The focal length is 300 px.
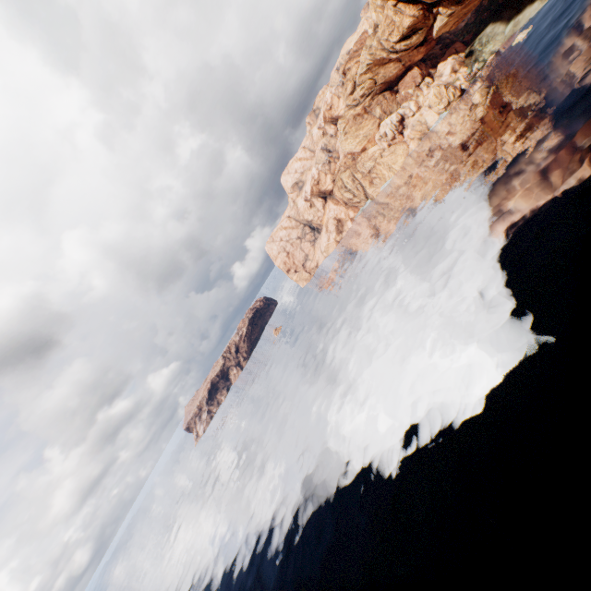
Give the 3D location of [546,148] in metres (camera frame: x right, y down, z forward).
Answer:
(36.06, -21.18, 42.50)

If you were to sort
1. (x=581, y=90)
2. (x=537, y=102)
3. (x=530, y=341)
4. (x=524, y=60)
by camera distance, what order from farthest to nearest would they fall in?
(x=524, y=60) > (x=537, y=102) > (x=581, y=90) > (x=530, y=341)

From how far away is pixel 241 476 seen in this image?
3120 inches

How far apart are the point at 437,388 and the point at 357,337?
2727 cm

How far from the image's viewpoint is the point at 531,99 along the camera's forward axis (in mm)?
53594

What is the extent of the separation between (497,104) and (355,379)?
2646 inches

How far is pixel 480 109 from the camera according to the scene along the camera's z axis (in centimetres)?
7025

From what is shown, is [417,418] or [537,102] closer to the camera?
[417,418]

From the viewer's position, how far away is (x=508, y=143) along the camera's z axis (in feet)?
171

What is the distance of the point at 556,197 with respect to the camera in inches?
1410

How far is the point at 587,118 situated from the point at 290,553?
7226 cm

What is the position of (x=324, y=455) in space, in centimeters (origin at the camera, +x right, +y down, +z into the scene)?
(487, 2684, 4950)

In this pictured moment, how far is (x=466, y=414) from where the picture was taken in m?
30.5

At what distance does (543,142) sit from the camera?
43.8m

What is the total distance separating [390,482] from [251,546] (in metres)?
36.8

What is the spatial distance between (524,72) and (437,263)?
48.8 meters

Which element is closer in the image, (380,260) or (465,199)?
(465,199)

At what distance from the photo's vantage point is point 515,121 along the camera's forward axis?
178ft

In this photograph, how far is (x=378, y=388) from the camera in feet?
153

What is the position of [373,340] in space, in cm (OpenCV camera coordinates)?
(1485, 852, 5622)

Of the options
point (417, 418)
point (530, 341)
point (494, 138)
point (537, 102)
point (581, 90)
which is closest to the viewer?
point (530, 341)

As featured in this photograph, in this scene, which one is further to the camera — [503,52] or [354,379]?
[503,52]

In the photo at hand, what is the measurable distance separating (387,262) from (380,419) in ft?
131
